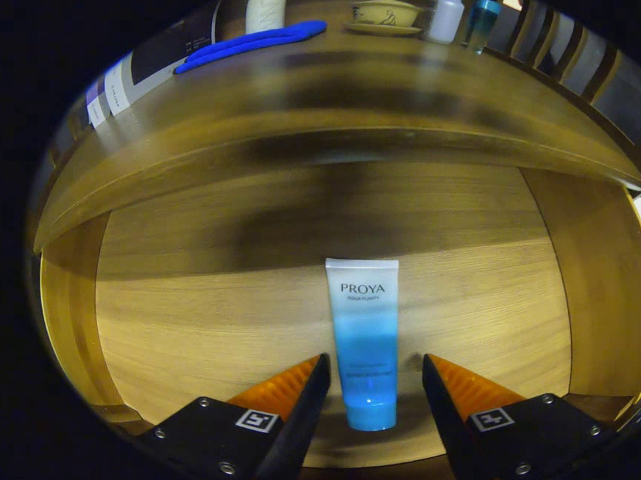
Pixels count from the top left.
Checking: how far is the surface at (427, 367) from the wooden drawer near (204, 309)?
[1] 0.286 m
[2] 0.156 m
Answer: [2]
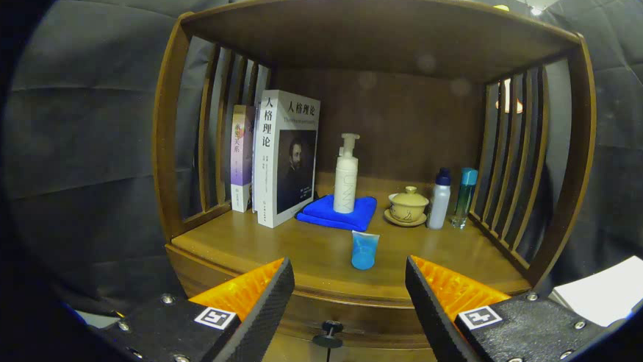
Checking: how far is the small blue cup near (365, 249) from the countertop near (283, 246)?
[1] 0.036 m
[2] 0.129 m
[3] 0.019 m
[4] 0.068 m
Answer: [2]
